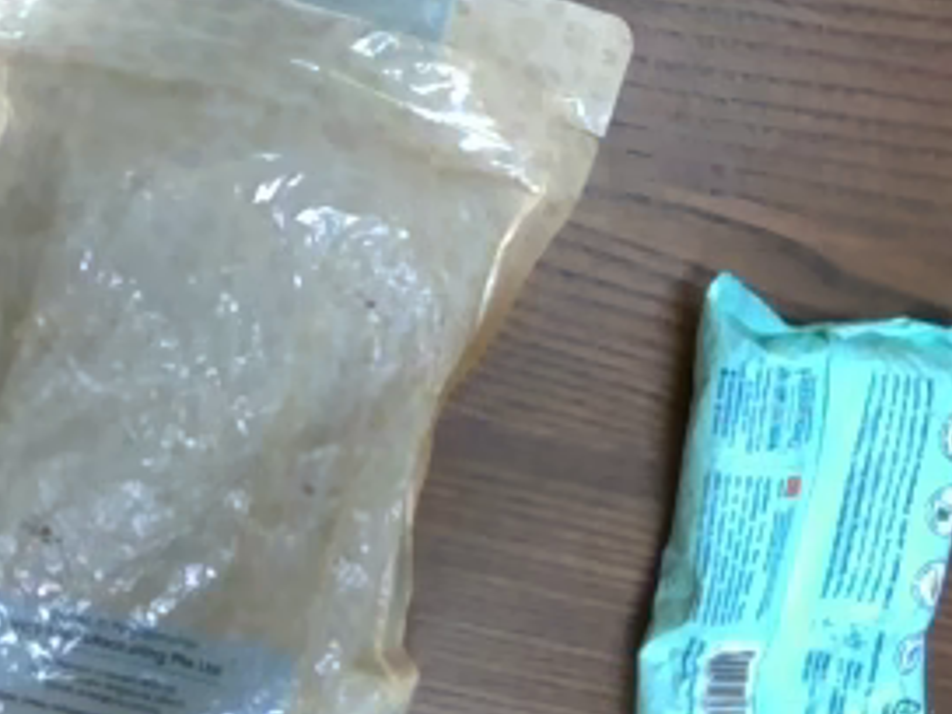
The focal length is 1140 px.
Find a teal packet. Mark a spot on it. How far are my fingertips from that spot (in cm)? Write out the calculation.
Where the fingertips would meet: pixel (478, 674), depth: about 9.5 cm
Teal packet: pixel (841, 404), depth: about 27.8 cm
Ahead = object depth - fingertip depth = 27.8 - 9.5 = 18.3 cm
Right of the fingertips: about 8.7 cm
Down from the fingertips: about -0.1 cm
Total distance = sqrt(ahead^2 + right^2 + down^2) = sqrt(18.3^2 + 8.7^2 + (-0.1)^2) = 20.3 cm
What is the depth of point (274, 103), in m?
0.255
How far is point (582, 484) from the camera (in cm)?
30.0
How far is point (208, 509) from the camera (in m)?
0.253
